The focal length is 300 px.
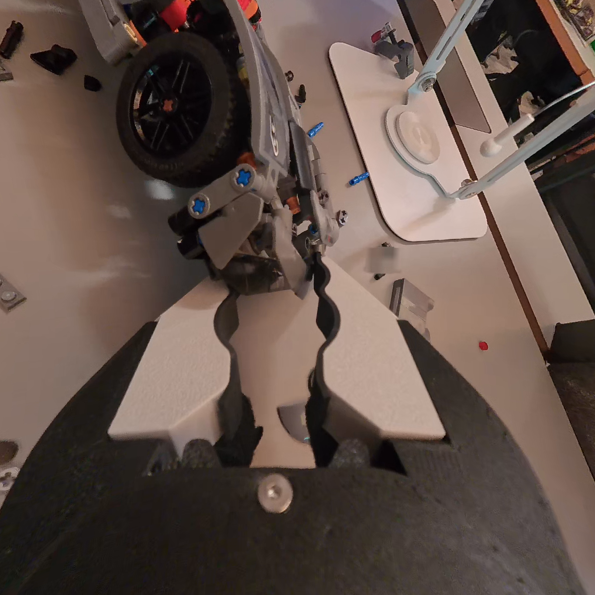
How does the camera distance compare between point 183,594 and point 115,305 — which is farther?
point 115,305

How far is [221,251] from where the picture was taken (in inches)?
3.74

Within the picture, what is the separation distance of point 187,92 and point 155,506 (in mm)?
121

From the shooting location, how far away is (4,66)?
143 millimetres

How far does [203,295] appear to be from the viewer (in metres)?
0.101

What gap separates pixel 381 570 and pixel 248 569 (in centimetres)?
1.9

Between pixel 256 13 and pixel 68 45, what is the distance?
0.117 m

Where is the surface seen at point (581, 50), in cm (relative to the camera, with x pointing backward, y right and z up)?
(-124.3, 113.7, 99.8)

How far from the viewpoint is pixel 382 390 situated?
0.242 ft

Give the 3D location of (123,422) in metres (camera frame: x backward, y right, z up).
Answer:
(-0.062, -0.038, -0.027)

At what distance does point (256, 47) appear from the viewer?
9.6 centimetres

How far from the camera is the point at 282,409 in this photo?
0.573ft

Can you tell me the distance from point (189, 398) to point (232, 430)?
0.017 metres

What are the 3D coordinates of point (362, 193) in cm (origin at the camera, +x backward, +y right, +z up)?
(-26.5, 5.6, 9.3)

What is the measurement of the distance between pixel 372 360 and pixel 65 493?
7.0 cm

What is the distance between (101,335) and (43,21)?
19.3cm

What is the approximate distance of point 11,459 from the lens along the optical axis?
112 millimetres

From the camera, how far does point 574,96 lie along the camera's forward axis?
147.8 cm

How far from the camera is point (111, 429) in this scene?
61 millimetres

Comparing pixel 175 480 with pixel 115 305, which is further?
pixel 115 305
